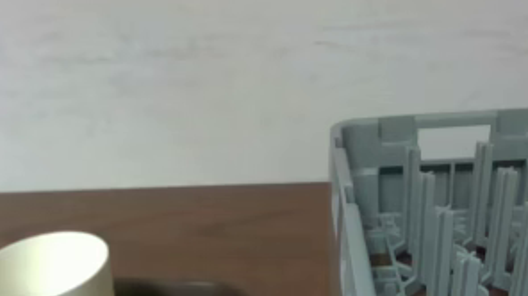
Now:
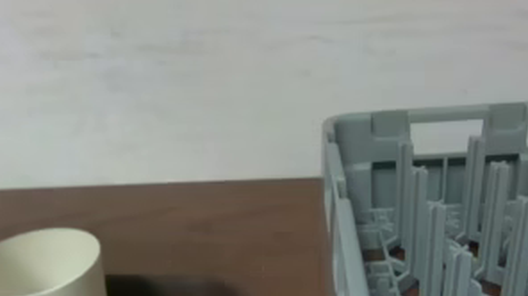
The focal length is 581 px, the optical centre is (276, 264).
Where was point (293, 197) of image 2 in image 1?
[300, 201]
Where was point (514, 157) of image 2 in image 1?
[522, 163]
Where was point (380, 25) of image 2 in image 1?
[388, 31]
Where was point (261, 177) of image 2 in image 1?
[268, 181]
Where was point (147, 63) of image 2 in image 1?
[155, 68]
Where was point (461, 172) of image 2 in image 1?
[468, 177]
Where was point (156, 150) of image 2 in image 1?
[163, 154]
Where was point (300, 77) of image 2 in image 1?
[307, 82]
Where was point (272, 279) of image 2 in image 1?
[278, 283]
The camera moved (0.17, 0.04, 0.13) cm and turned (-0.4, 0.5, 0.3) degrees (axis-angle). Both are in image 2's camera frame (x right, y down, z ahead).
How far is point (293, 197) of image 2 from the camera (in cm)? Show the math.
Match in image 1: (300, 201)
Lens distortion: small
With the camera's turn undone = (300, 201) rotated by (0.4, -0.5, -0.3) degrees = (295, 197)
Disparity in x = 295 - 293 = 2 px, too small to triangulate
Estimated depth ≈ 58.0 cm
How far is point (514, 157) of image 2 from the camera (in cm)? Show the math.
Match in image 1: (522, 163)
Lens distortion: small
With the camera's turn undone = (522, 163) rotated by (0.4, -0.5, -0.3) degrees = (516, 158)
Disparity in x = 516 - 514 = 2 px, too small to triangulate
Estimated depth ≈ 47.2 cm
